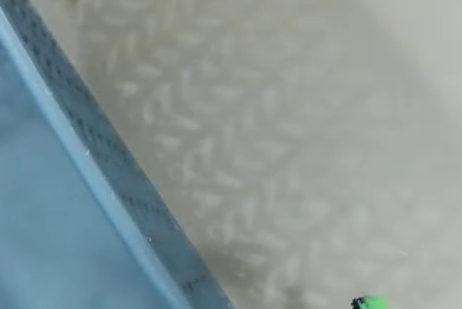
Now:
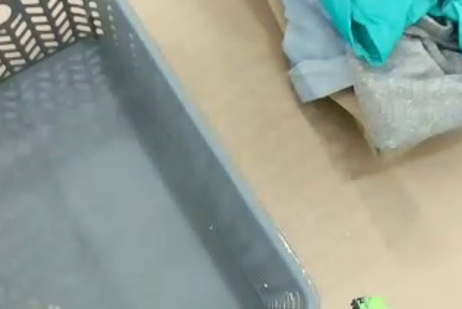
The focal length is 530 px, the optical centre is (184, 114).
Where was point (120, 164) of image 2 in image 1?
[36, 162]
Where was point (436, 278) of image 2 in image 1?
out of view
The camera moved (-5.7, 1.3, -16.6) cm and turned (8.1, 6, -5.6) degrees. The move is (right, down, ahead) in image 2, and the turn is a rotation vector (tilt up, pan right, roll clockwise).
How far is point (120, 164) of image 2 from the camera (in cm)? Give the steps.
Same point in image 1: (36, 162)
Lens distortion: small
Corrected for the turn = (36, 162) rotated by (-8.1, -6, 5.6) degrees = (-38, 224)
Parallax in x = -38 - 120 = -158 px
Pixels from centre = -38 - 184 = -222 px
Depth = (focal length × move right - pixels from centre × move ahead) / parallax = (530 × (-5.7) - (-222) × (-16.6)) / (-158) = (-3021 - 3685.2) / (-158) = -6706.2 / (-158) = 42.4 cm
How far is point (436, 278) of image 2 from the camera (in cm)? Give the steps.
Same point in image 1: out of view, so can't triangulate
Depth ≈ 37.7 cm
